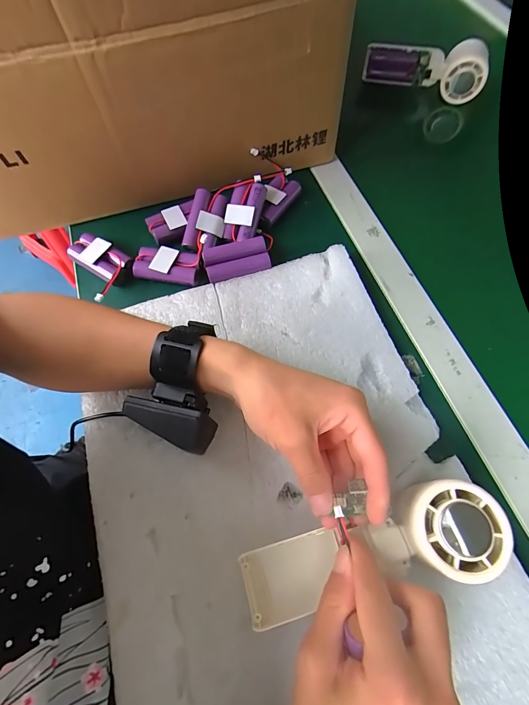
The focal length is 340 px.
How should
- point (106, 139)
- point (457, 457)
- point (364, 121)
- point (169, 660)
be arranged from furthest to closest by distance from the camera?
point (364, 121) → point (106, 139) → point (457, 457) → point (169, 660)

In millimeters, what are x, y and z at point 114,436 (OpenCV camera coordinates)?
(-125, 70, 283)

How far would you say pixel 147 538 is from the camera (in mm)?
248

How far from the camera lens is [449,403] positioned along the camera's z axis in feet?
0.998

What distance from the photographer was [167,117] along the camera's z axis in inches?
12.84

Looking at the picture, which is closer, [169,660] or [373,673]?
[373,673]

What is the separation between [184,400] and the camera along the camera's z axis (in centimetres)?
25.3

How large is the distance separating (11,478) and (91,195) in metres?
0.282

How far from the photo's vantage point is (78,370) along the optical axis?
10.45 inches

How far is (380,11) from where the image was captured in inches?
29.54

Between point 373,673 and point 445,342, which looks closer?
point 373,673

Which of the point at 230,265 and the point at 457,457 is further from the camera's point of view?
the point at 230,265

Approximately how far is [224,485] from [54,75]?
340mm

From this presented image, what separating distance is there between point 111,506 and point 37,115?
0.321 meters

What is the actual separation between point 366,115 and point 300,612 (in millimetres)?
672

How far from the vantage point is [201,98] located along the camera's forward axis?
317 mm

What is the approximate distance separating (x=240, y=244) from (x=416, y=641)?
1.077 ft

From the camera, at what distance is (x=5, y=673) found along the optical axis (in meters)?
0.184

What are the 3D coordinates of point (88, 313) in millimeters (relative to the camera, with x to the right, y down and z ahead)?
(-137, -31, 264)

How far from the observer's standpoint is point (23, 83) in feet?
0.845

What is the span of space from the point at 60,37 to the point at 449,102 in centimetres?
50.5

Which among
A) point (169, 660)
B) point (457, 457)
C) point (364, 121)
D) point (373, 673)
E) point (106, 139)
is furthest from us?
point (364, 121)

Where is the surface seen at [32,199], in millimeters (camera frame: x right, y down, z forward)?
(-234, -155, 342)
